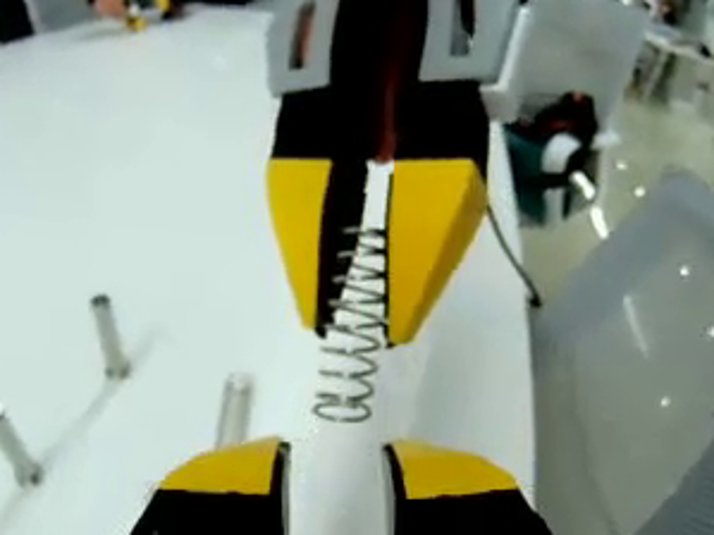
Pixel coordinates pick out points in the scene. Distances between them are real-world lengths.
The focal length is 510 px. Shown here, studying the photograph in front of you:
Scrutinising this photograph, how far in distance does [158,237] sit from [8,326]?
0.151 m

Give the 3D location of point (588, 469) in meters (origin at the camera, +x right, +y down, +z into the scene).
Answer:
(0.143, 0.128, 0.274)

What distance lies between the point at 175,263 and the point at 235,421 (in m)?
0.162

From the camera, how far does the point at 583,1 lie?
102.1cm

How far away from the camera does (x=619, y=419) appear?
10.99 inches

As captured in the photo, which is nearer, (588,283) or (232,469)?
(232,469)

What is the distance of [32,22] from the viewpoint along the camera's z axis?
1.070 metres

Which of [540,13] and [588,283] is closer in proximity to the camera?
[588,283]

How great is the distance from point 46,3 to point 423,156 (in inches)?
56.91

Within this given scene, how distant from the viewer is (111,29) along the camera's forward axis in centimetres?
112.7

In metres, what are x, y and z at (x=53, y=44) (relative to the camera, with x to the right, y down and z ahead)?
(-0.730, -0.521, 0.972)

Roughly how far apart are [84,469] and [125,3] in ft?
3.984

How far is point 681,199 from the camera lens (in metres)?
0.279

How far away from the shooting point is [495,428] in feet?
0.930

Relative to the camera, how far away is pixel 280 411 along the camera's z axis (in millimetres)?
277

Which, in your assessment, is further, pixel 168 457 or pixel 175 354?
pixel 175 354

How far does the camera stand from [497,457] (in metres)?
0.266

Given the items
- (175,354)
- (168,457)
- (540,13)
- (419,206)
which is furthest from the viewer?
(540,13)

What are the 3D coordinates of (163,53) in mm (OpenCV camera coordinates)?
(-403, -440, 933)

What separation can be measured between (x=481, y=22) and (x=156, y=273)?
12.21 inches

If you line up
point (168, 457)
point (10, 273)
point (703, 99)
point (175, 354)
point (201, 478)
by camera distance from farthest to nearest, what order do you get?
point (703, 99), point (10, 273), point (175, 354), point (168, 457), point (201, 478)

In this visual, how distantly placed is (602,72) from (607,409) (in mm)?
1060

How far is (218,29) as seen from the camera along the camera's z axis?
1203mm
